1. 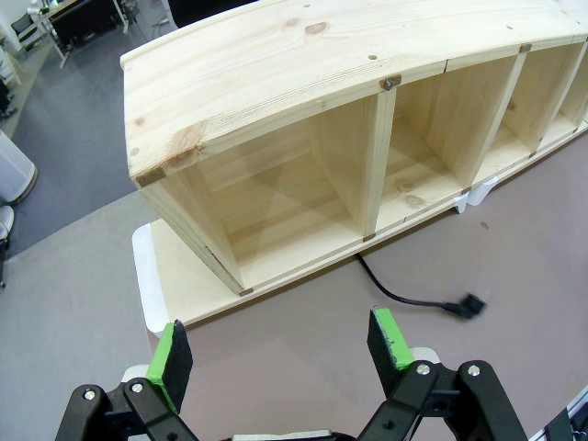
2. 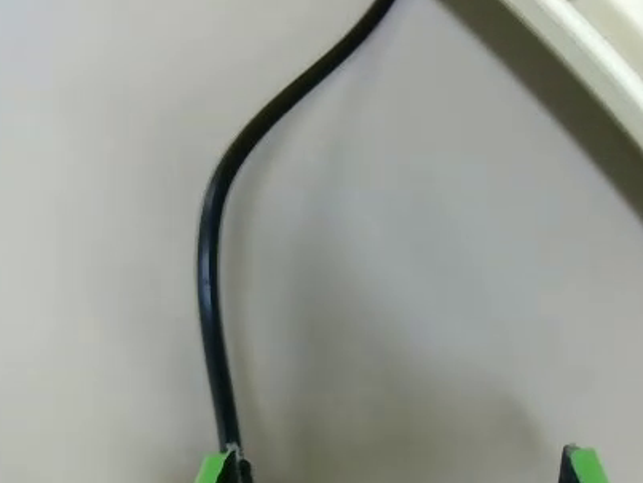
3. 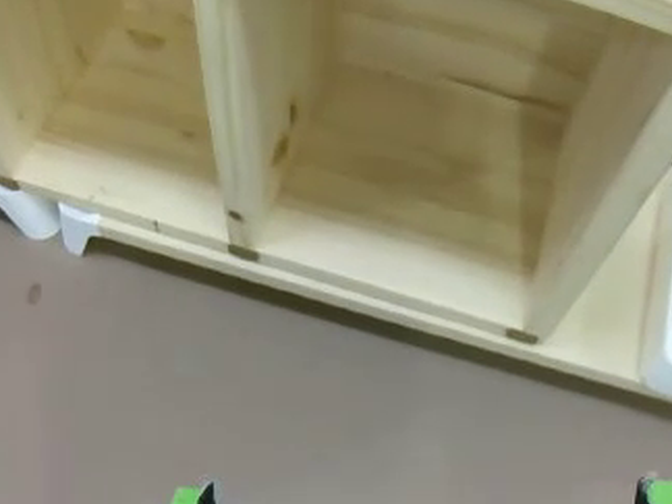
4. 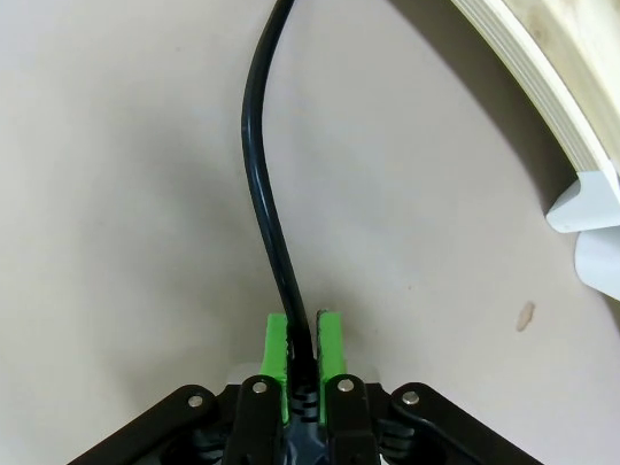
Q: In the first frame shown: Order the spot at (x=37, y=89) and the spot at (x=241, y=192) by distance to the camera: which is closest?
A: The spot at (x=241, y=192) sits closer.
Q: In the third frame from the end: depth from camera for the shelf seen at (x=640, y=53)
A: About 14.0 centimeters from the camera.
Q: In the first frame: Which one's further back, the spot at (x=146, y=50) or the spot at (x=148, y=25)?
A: That would be the spot at (x=148, y=25).
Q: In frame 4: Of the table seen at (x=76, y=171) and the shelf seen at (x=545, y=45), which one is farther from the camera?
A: Probably the table.
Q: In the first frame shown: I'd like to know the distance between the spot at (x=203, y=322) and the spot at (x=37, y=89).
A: Roughly 354.7 centimeters.
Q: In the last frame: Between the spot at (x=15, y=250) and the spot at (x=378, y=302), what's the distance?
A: That's roughly 15.5 centimeters.
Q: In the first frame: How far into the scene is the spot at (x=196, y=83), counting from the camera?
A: Its depth is about 24.7 centimeters.
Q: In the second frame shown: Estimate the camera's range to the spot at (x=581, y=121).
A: About 20.1 centimeters.
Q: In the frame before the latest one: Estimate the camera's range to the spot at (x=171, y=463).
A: Approximately 48.2 centimeters.
